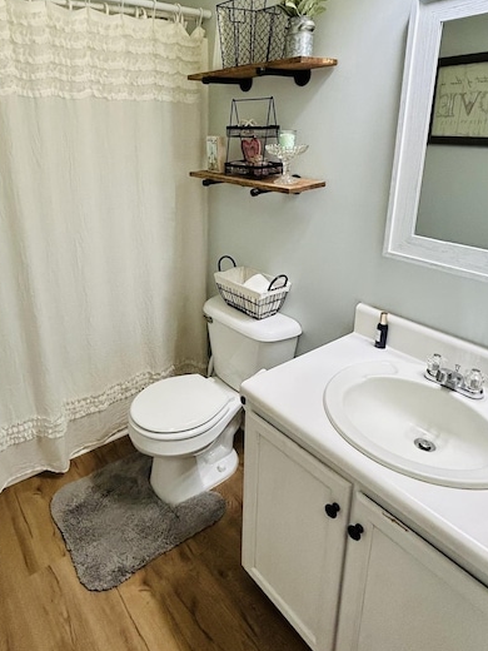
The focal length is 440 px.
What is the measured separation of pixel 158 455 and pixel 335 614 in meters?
0.71

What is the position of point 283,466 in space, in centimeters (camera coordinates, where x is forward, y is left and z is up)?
(122, -9, -35)

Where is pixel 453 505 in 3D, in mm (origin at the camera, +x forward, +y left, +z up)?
(920, -381, -319)

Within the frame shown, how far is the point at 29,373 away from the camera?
178cm

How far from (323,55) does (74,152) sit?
3.24 feet

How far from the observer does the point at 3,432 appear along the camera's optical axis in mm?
1788

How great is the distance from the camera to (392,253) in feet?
4.47

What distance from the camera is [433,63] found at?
44.2 inches

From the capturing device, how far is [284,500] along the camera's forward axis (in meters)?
1.25

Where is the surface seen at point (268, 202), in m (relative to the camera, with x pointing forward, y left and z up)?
(1.72, -0.09, 0.51)

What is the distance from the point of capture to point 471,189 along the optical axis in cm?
117

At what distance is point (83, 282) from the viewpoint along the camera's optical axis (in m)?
1.80

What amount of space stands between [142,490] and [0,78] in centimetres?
167

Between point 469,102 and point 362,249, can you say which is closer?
point 469,102

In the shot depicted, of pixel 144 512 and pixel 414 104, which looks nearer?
pixel 414 104

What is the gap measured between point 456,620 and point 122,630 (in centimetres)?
99

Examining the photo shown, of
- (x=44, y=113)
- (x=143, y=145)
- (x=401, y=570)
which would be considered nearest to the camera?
(x=401, y=570)

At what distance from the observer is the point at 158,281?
205 cm

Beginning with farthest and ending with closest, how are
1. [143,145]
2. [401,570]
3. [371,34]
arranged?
[143,145] → [371,34] → [401,570]

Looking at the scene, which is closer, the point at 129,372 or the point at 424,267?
the point at 424,267

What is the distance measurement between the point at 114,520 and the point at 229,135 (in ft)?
5.23

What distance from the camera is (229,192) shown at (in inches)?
74.8

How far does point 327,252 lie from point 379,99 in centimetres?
53
